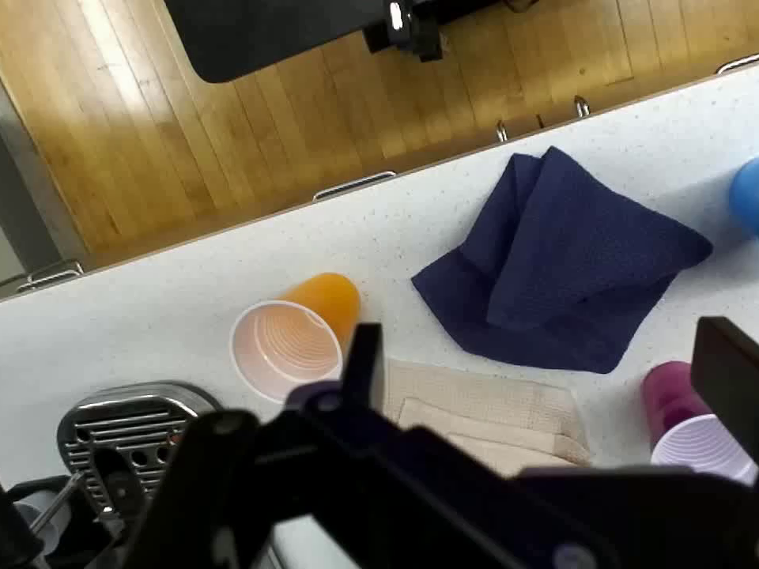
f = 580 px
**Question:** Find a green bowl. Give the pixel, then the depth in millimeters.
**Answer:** There isn't a green bowl in this view.

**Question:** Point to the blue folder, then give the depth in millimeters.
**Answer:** No blue folder in view, so I can't say.

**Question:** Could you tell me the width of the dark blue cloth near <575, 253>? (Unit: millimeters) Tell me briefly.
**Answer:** About 174 millimeters across.

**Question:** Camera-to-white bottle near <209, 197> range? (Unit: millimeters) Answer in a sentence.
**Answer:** No white bottle in view, so I can't say.

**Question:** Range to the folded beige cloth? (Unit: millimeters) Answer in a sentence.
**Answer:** The depth is 565 millimeters.

